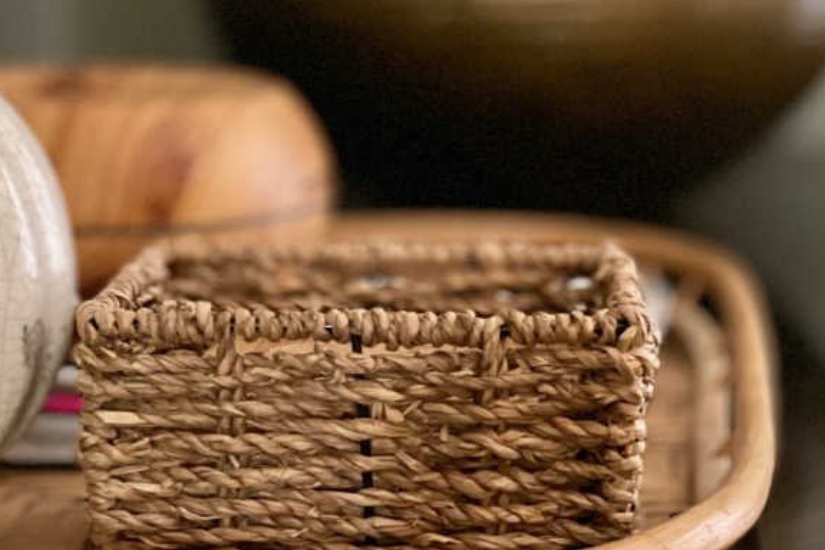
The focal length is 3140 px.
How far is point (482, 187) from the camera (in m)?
1.508
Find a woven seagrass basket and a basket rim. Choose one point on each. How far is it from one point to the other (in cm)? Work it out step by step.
Woven seagrass basket: pixel (363, 399), depth: about 85.6 cm
Basket rim: pixel (369, 322), depth: about 86.2 cm
Difference across the image: about 2.1 cm
Depth difference = 86.2 - 85.6 = 0.6 cm
Distance = sqrt(difference across the image^2 + depth difference^2) = sqrt(2.1^2 + 0.6^2) = 2.2 cm
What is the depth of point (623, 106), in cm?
144.4
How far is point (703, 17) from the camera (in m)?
1.425
